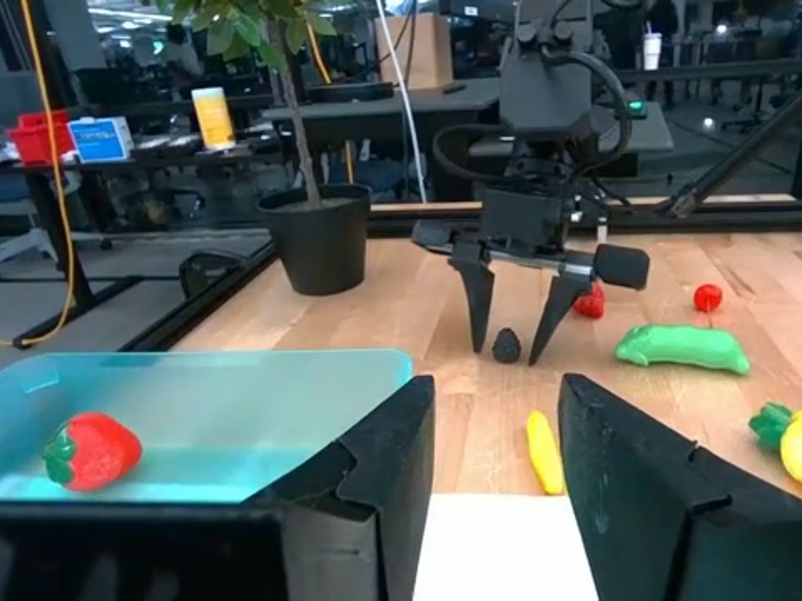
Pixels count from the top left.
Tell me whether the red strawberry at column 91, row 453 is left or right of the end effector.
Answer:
Pretty sure it's left.
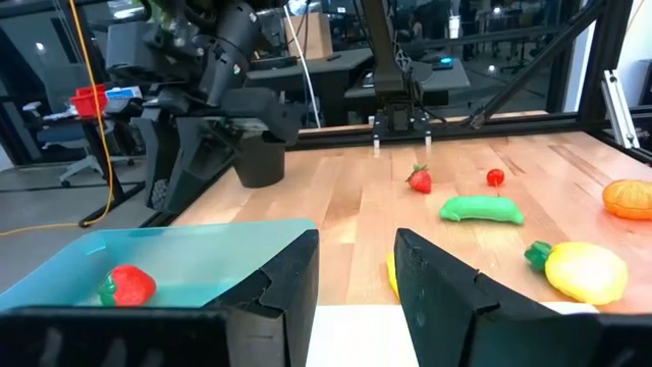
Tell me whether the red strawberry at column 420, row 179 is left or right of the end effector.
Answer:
Pretty sure it's right.
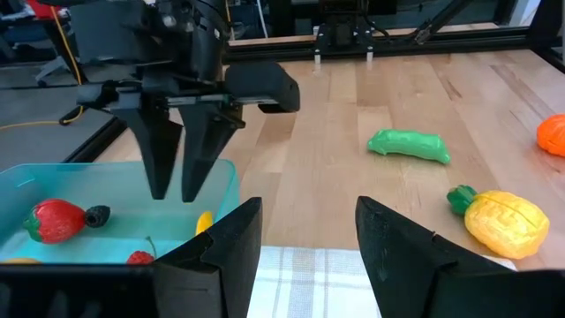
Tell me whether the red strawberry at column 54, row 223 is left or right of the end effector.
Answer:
Pretty sure it's left.
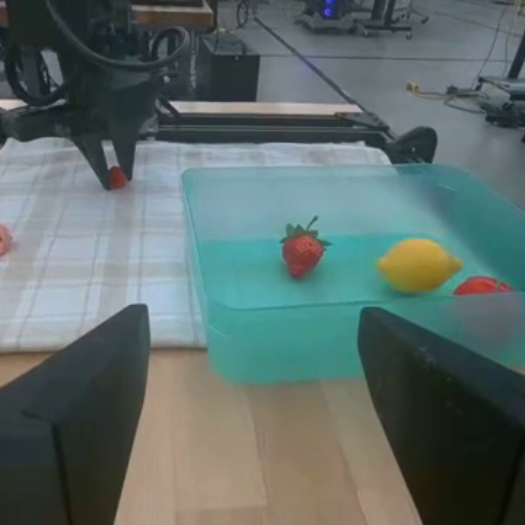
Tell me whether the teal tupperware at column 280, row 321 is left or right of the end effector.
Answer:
Pretty sure it's right.
